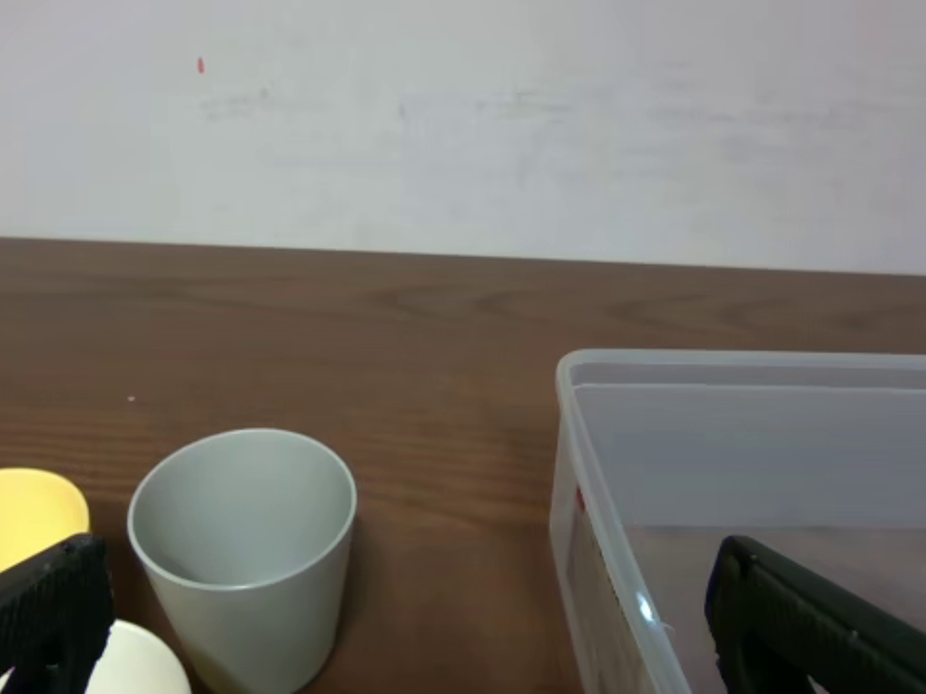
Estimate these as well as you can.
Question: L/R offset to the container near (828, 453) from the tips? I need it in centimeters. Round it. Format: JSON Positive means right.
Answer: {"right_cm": 22}

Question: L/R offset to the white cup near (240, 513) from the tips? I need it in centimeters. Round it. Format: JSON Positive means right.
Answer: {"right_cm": -7}

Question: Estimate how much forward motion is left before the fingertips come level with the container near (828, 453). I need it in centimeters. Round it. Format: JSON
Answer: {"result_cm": 19}

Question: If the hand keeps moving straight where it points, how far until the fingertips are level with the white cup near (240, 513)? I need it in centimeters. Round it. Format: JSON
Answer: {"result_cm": 14}

